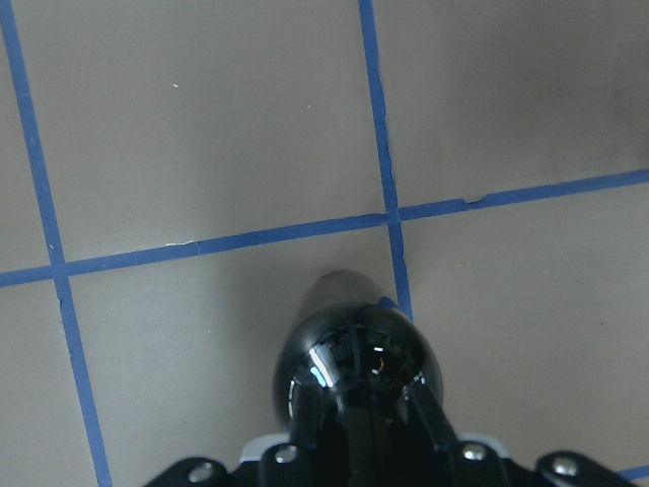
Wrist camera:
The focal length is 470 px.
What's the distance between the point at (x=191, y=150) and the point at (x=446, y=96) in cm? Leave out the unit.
19
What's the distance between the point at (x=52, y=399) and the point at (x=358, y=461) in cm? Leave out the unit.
31
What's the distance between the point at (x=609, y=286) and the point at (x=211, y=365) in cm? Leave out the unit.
31
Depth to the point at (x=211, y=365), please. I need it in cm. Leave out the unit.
35
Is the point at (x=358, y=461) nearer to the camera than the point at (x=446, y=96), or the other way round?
point at (x=358, y=461)
